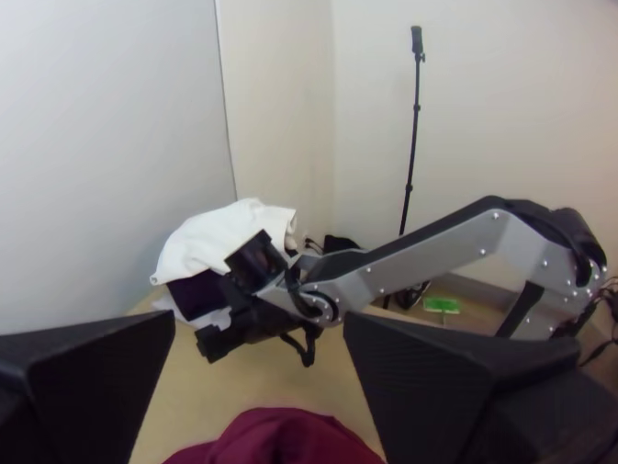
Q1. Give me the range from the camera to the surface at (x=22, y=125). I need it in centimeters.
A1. Approximately 39.1 cm.

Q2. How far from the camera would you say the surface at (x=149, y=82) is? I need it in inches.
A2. Approximately 25.6 in.

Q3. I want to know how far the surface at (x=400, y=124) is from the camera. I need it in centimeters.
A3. Approximately 164.8 cm.

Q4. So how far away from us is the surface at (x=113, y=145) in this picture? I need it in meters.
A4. Approximately 0.611 m.

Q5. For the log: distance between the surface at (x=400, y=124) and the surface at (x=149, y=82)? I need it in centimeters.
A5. Approximately 136.5 cm.

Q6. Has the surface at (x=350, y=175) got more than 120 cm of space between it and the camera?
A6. Yes.

